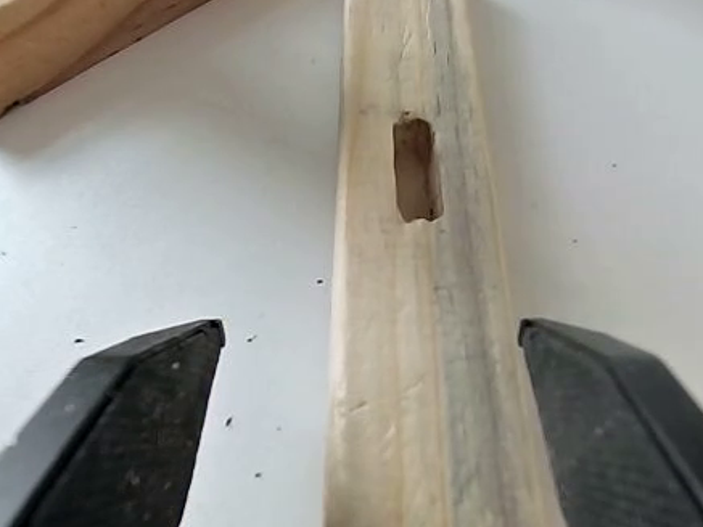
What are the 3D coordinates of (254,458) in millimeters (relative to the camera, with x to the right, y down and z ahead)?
(-20, 42, 103)

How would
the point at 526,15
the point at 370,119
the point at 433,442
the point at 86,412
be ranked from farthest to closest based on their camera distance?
the point at 526,15
the point at 370,119
the point at 433,442
the point at 86,412

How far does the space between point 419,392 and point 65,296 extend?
89 mm

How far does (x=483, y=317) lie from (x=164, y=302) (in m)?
0.07

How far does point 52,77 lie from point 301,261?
0.10 meters

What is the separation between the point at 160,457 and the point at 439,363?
5.1cm

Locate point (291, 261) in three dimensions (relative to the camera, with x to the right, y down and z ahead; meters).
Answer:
(-0.015, 0.000, 0.127)

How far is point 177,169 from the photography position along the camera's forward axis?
0.14 meters

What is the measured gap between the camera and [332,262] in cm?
12.7

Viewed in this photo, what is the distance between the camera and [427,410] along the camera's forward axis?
0.295 feet

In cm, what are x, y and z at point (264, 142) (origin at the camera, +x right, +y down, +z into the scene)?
(-2.4, -3.4, 14.5)

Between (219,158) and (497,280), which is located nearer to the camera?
(497,280)

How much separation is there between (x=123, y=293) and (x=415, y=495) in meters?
0.08

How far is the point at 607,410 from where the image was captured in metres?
0.07

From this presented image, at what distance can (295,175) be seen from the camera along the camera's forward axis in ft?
0.46

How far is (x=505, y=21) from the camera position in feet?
0.56

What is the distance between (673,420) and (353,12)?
134 mm

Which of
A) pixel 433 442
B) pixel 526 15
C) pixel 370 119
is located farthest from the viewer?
pixel 526 15

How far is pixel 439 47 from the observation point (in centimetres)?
14.1

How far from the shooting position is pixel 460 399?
3.57 inches

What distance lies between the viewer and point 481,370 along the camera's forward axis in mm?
93

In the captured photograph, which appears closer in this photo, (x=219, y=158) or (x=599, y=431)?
(x=599, y=431)

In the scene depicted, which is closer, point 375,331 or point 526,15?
point 375,331
